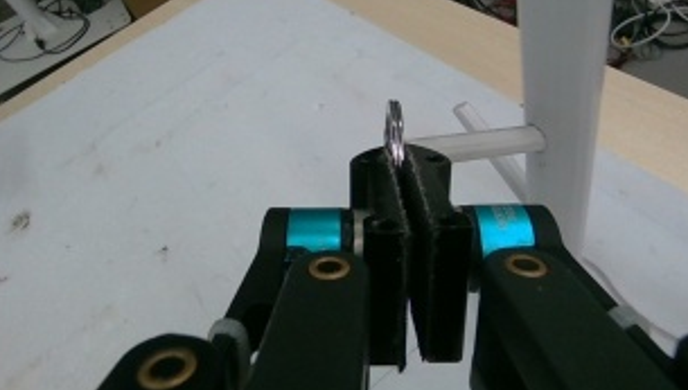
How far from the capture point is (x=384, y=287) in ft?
0.27

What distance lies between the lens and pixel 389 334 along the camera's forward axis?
8.6 cm

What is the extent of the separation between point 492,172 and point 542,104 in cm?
18.0

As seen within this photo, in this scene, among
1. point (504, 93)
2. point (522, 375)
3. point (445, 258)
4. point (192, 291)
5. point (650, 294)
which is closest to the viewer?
point (522, 375)

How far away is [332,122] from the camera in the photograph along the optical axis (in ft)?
1.21

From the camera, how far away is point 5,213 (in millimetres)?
416

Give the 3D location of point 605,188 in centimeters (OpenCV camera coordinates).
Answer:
(14.6, -0.4, 27.3)

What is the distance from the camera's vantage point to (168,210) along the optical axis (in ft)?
1.18

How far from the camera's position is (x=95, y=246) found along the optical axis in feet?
1.18

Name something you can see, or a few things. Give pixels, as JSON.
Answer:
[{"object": "small metal ring", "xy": [393, 136]}]

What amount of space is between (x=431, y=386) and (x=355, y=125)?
0.626ft

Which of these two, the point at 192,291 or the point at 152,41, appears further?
the point at 152,41

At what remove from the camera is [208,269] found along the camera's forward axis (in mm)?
318

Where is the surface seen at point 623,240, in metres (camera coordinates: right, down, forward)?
(0.144, 0.023, 0.252)

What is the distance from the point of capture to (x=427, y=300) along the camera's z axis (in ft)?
0.28

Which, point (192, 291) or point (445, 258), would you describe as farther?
point (192, 291)

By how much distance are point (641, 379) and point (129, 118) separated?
0.47 metres

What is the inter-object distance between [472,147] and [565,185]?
0.173ft
